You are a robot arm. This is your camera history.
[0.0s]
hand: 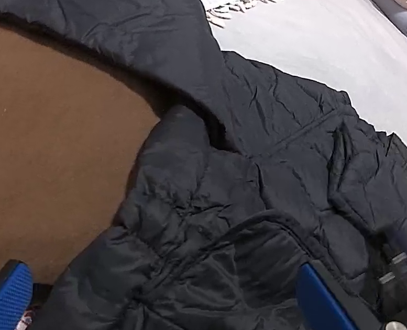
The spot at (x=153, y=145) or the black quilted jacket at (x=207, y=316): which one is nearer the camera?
The black quilted jacket at (x=207, y=316).
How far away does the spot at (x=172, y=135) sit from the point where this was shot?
17.8cm.
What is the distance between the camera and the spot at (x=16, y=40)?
17.3cm.
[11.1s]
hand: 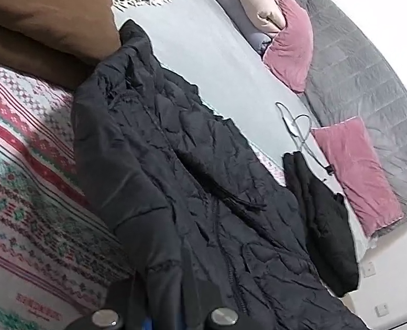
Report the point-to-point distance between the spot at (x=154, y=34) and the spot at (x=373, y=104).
168.4cm.
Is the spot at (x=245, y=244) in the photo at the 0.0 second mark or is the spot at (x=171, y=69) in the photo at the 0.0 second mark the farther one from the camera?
The spot at (x=171, y=69) in the photo at the 0.0 second mark.
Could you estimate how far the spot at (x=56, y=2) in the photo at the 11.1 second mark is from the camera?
34.1cm.
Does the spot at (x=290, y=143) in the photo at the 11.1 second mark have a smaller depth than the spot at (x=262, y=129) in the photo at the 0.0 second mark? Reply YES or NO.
NO.
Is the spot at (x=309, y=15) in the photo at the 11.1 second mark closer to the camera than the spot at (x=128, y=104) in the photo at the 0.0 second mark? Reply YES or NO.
NO.
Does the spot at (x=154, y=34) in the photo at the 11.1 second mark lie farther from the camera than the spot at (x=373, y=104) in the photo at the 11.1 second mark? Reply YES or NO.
NO.
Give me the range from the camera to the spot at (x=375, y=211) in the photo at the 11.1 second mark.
164.9cm.
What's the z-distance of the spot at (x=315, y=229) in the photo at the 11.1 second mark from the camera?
74.7cm.
